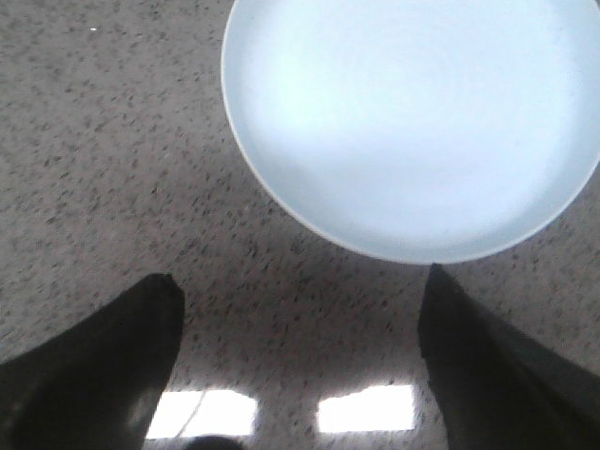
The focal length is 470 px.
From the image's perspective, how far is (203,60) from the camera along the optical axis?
0.788 ft

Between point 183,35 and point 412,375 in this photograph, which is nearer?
point 412,375

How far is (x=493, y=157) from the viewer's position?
0.754ft

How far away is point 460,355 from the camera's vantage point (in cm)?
9.3

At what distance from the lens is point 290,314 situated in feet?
0.707

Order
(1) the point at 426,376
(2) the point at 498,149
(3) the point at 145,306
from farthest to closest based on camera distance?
(2) the point at 498,149
(1) the point at 426,376
(3) the point at 145,306

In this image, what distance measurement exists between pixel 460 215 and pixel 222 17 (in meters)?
0.161

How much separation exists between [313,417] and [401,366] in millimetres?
45

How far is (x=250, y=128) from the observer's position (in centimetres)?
21.7

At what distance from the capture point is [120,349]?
8.6 centimetres

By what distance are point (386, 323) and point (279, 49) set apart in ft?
0.477

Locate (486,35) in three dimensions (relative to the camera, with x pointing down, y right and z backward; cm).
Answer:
(-9.9, 9.8, -24.2)

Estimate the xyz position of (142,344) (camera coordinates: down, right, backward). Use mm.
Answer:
(23, -31, -93)

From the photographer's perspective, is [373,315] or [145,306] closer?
[145,306]

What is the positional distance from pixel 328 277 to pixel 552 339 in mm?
105

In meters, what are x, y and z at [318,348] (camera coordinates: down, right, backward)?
(0.055, 0.008, -0.213)

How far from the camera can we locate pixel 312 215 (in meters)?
0.210

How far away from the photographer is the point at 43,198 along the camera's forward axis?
225mm

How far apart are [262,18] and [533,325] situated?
194 mm

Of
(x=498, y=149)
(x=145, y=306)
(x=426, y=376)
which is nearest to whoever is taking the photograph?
(x=145, y=306)

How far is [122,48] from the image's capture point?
24.1cm

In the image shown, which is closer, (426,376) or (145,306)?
(145,306)

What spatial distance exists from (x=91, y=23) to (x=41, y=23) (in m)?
0.027
